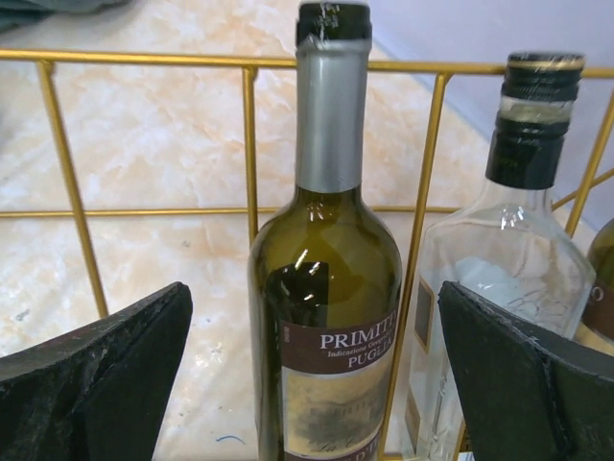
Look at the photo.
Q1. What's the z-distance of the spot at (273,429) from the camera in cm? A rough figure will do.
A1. roughly 22 cm

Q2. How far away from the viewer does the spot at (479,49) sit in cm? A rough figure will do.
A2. roughly 35 cm

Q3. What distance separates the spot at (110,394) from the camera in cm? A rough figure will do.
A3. roughly 9 cm

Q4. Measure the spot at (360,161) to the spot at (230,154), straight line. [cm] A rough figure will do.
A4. roughly 22 cm

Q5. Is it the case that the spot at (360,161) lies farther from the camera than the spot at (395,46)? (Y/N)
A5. N

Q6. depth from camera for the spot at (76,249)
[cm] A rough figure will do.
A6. roughly 35 cm

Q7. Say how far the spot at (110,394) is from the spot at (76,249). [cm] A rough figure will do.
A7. roughly 29 cm

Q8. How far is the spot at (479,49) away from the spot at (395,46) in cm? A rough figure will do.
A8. roughly 9 cm

